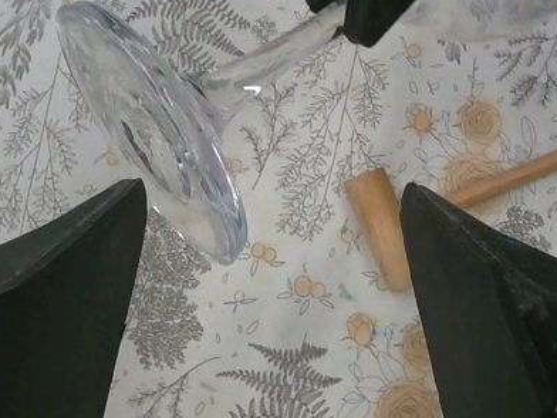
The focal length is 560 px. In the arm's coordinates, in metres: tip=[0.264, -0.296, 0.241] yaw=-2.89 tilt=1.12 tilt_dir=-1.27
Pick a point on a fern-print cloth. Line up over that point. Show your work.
Fern-print cloth: at (282, 357)
Where the gripper would land: (313, 238)
Offset right in the image ≈ -0.021 m
Offset up in the image ≈ -0.073 m
Image right, in the arm's axes = (cos(yaw), sin(yaw)) = (cos(-2.89), sin(-2.89)) = (-0.969, -0.249)
Image up, in the arm's axes = (-sin(yaw), cos(yaw)) = (0.249, -0.969)
Move = offset right · image right + offset up · image up = -0.021 · (-0.969, -0.249) + (-0.073) · (0.249, -0.969) = (0.002, 0.076) m
New position = tip + move = (0.264, -0.296) + (0.002, 0.076) = (0.266, -0.220) m
Distance to move = √(0.002² + 0.076²) = 0.076 m
Lined up to begin with (within 0.02 m)? 0.076 ≥ 0.02, so no
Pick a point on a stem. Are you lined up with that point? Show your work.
Stem: at (240, 80)
Where the gripper would land: (313, 238)
Offset right in the image ≈ -0.006 m
Offset up in the image ≈ 0.026 m
Image right, in the arm's axes = (cos(yaw), sin(yaw)) = (cos(-2.89), sin(-2.89)) = (-0.969, -0.249)
Image up, in the arm's axes = (-sin(yaw), cos(yaw)) = (0.249, -0.969)
Move = offset right · image right + offset up · image up = -0.006 · (-0.969, -0.249) + 0.026 · (0.249, -0.969) = (0.012, -0.024) m
New position = tip + move = (0.264, -0.296) + (0.012, -0.024) = (0.276, -0.320) m
Distance to move = √(0.012² + (-0.024)²) = 0.027 m
Lined up (within 0.02 m)? 0.027 ≥ 0.02, so no
